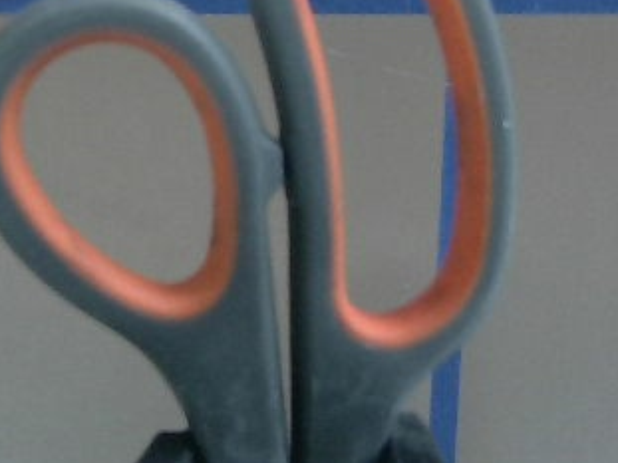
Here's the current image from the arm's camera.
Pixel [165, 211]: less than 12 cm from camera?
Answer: no
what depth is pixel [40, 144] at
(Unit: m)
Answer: 0.269 m from the camera.
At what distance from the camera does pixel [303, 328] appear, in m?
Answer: Its depth is about 0.140 m.
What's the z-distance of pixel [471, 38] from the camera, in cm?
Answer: Pixel [471, 38] sits about 21.0 cm away.
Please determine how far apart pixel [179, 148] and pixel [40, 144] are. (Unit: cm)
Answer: 4.2 cm or so.
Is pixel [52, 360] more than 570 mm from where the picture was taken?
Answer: no
